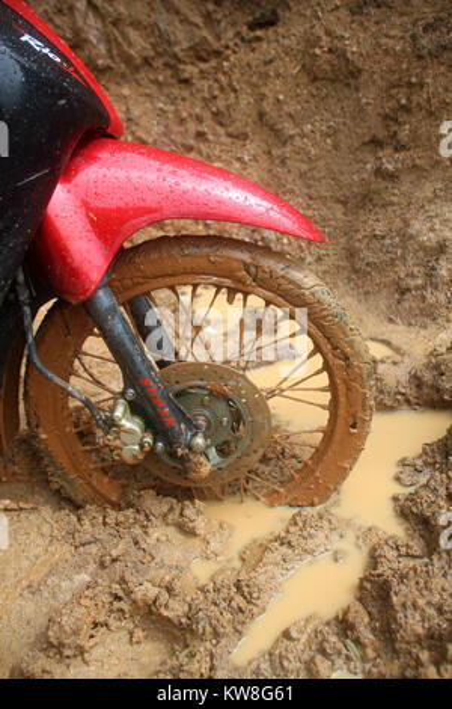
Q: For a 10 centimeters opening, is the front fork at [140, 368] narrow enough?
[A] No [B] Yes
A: [B] Yes
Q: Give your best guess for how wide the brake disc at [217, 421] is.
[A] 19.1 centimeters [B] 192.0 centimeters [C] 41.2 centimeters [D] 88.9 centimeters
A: [A] 19.1 centimeters
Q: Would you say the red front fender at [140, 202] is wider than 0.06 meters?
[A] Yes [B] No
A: [A] Yes
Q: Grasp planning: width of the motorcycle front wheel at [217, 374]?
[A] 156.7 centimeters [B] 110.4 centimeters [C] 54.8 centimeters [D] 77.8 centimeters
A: [C] 54.8 centimeters
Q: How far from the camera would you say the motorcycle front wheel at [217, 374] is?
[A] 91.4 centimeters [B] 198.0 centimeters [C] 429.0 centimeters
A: [A] 91.4 centimeters
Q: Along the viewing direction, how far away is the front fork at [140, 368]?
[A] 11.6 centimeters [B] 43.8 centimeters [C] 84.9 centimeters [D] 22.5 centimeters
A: [C] 84.9 centimeters
